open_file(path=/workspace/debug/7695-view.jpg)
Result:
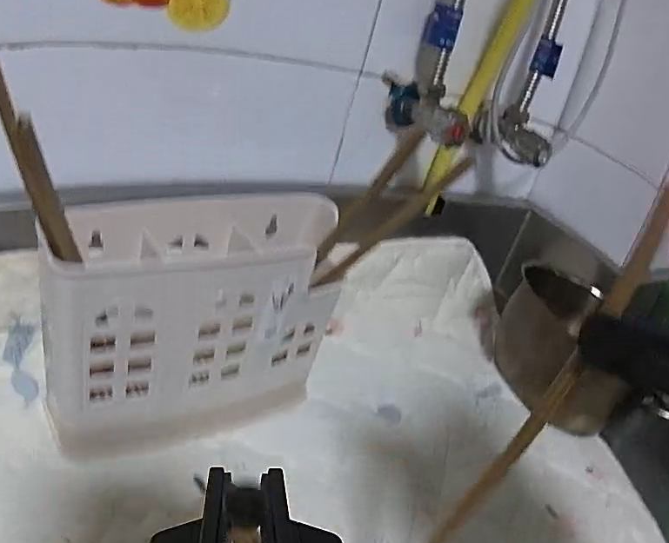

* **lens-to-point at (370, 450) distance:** 14.9 in
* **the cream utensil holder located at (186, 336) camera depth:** 11.4 in
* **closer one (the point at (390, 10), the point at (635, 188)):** the point at (390, 10)
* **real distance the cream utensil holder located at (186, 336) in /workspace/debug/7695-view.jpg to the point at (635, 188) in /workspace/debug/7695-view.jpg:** 21.4 in
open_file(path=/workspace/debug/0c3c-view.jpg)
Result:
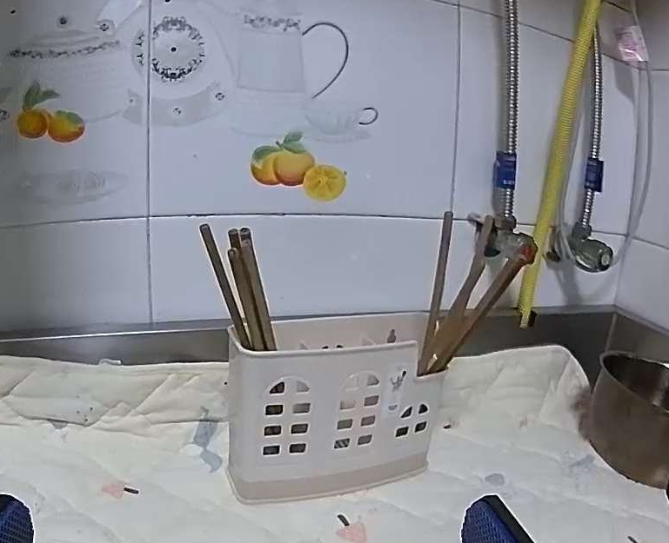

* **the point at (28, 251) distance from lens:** 18.0 in
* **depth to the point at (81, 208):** 18.4 in
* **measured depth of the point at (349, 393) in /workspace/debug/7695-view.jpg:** 16.9 in
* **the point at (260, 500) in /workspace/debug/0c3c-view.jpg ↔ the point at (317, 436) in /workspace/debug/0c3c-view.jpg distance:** 3.0 in
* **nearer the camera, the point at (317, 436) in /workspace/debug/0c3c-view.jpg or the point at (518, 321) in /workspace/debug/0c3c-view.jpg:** the point at (317, 436) in /workspace/debug/0c3c-view.jpg
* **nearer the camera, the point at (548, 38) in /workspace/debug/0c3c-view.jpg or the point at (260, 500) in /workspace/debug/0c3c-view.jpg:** the point at (260, 500) in /workspace/debug/0c3c-view.jpg
